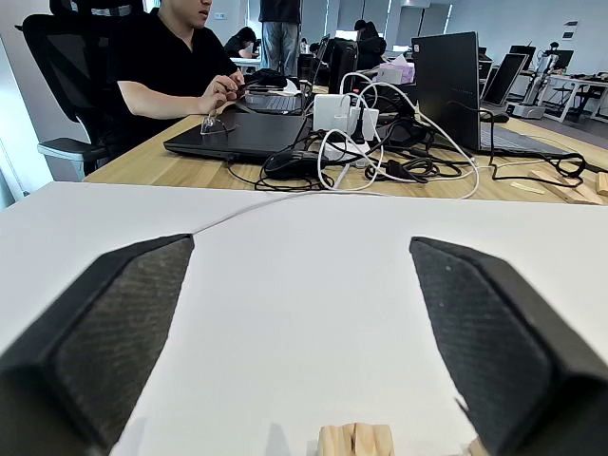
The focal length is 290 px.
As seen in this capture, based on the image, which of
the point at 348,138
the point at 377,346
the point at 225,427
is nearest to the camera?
the point at 225,427

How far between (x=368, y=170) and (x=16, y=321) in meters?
0.512

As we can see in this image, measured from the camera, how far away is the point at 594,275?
1.021 ft

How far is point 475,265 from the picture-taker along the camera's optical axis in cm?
6.6

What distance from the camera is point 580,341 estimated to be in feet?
0.157

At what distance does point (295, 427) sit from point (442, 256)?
149mm

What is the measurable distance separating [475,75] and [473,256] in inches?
28.06

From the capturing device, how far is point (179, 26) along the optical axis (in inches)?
37.00

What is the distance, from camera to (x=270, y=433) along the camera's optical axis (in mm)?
168

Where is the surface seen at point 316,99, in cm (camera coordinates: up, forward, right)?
(30.0, 63.6, 3.3)

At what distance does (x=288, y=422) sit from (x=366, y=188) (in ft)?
1.299

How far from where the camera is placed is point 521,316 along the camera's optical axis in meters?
0.054

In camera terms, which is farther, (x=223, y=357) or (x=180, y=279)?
(x=223, y=357)

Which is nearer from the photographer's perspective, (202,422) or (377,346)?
(202,422)

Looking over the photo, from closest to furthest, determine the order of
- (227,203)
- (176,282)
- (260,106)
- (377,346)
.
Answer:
(176,282), (377,346), (227,203), (260,106)

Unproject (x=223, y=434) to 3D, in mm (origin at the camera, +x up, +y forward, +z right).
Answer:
(-116, 167, -45)

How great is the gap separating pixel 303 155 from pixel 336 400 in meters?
0.406

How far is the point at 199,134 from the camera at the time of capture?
0.634 metres

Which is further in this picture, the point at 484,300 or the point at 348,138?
the point at 348,138

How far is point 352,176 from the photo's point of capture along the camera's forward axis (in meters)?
0.539

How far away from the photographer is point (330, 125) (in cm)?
63.5

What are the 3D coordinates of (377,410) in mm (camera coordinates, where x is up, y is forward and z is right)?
(-111, 182, 48)
